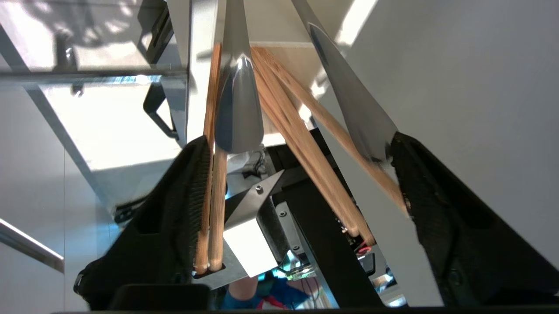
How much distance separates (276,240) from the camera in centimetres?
43.0

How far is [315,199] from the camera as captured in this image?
405 mm

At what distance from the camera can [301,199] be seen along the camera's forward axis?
1.320ft

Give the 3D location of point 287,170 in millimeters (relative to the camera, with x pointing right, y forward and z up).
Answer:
(13, 453, -16)

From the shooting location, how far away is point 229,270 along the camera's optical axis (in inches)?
18.65

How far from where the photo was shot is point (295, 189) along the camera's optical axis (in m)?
0.409

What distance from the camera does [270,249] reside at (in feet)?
1.429

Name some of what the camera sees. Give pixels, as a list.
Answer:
- silver spoon (238,109)

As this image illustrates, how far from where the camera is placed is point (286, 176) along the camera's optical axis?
0.433 meters

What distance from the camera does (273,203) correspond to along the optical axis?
0.411 metres

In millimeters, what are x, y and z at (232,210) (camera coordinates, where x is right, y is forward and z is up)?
(-72, 432, -76)
